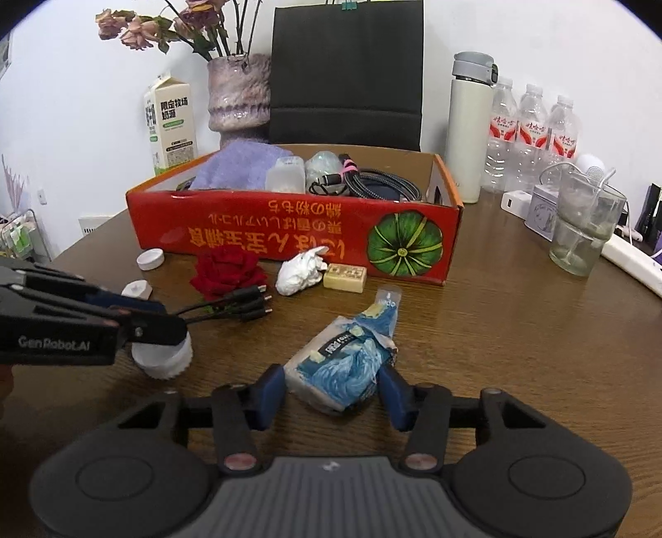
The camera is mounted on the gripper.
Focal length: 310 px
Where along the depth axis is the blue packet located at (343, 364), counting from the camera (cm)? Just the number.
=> 14.3
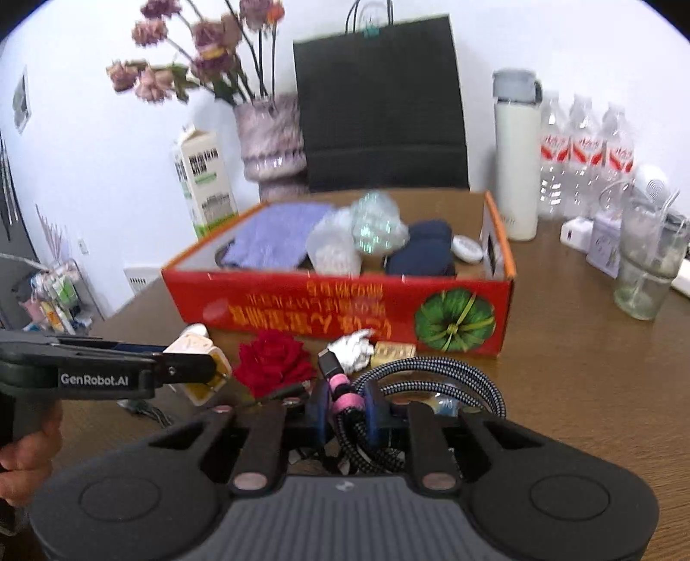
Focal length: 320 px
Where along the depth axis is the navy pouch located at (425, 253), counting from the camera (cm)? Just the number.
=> 31.5
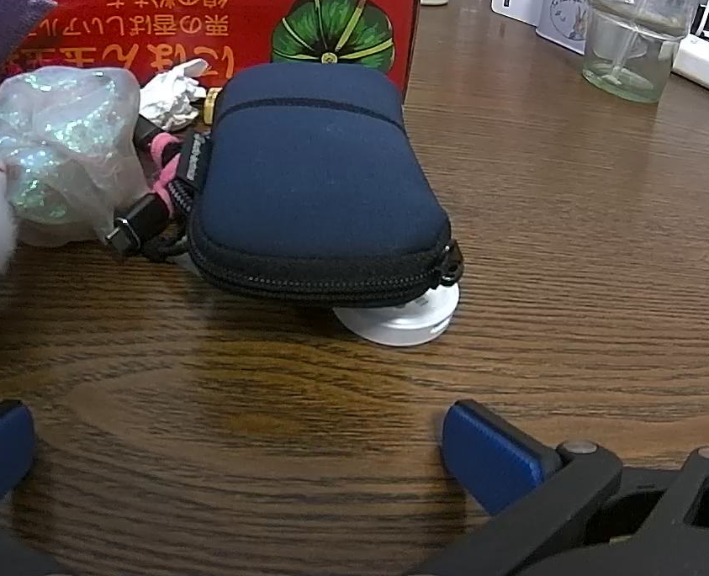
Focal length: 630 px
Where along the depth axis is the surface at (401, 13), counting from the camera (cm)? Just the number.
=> 27.3
